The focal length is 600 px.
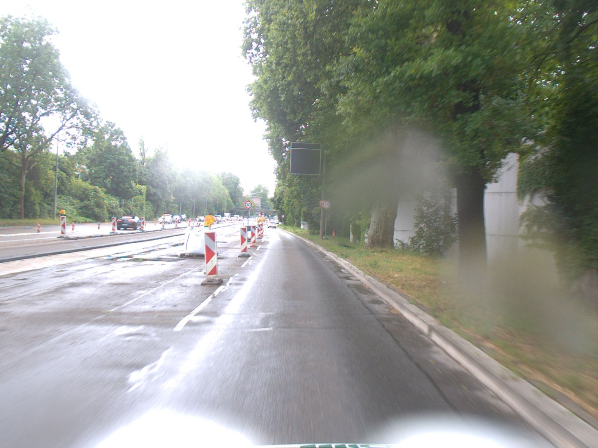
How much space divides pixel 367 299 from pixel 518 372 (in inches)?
247

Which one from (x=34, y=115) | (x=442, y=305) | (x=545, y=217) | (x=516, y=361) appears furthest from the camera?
(x=34, y=115)

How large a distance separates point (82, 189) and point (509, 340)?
263ft

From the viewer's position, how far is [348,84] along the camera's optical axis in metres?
14.6

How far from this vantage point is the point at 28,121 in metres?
56.4

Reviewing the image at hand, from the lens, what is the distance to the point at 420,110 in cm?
1232

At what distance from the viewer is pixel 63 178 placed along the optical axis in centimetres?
7589

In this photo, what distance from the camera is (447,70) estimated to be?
11.7 m

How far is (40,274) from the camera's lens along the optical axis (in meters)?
16.3

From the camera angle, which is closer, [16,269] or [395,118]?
[395,118]

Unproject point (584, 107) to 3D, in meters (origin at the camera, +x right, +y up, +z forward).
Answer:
(6.11, 2.39, 12.73)

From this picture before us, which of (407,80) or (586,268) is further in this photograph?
(586,268)

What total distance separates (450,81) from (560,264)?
5335 mm

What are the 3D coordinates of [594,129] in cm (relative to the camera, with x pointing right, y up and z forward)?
(623, 191, 1255)

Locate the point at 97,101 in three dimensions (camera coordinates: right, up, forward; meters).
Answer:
(-19.63, 11.38, 59.48)

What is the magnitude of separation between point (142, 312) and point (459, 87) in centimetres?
732

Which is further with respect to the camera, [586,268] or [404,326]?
[586,268]

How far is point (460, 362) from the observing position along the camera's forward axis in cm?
672

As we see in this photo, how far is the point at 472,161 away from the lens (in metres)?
11.5

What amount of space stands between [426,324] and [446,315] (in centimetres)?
35

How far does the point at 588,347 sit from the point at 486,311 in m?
2.47

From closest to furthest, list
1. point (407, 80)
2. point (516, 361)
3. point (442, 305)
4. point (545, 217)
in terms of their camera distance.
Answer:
1. point (516, 361)
2. point (442, 305)
3. point (407, 80)
4. point (545, 217)

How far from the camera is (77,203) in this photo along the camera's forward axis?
78.0 m
